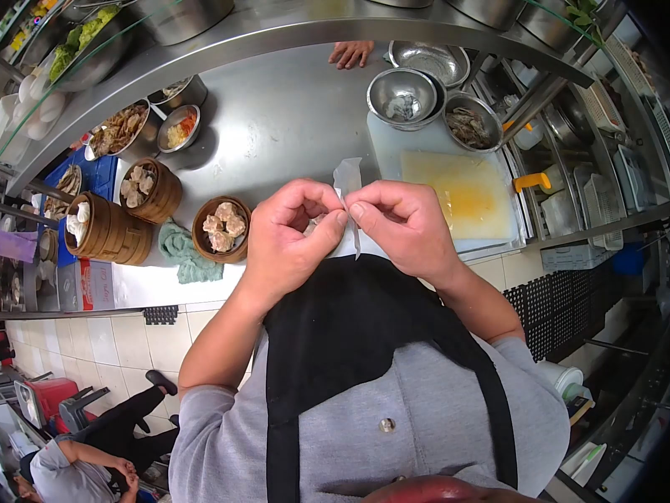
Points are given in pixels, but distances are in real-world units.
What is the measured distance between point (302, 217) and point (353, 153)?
0.40 meters

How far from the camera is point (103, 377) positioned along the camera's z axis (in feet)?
4.35

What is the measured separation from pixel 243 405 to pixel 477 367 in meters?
0.21

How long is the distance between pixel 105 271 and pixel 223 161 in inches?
37.01

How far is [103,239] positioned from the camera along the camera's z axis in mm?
392

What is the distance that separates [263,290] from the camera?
23.9cm

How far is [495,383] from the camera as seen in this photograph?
17.7 cm

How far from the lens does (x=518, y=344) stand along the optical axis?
0.27 metres

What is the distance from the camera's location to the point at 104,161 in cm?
93.0

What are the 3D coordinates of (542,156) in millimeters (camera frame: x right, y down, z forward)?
(1618, -708, 1400)

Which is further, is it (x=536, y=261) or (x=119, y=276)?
(x=536, y=261)

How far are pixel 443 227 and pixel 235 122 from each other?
0.63 metres

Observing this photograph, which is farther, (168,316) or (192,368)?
(168,316)

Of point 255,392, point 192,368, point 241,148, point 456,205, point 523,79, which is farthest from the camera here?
point 523,79

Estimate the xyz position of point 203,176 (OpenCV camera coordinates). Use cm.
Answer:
(-34.3, -19.9, 59.3)

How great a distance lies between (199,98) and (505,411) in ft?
2.99

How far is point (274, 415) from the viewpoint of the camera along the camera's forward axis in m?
0.17

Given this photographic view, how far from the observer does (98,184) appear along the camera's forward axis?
0.93 meters

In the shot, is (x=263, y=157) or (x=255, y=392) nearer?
(x=255, y=392)

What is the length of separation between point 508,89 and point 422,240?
1893mm

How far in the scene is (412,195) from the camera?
21.5cm

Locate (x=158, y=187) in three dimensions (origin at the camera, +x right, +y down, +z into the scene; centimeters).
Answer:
(-40.0, -14.6, 47.5)

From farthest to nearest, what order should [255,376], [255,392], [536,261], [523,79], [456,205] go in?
[536,261]
[523,79]
[456,205]
[255,376]
[255,392]
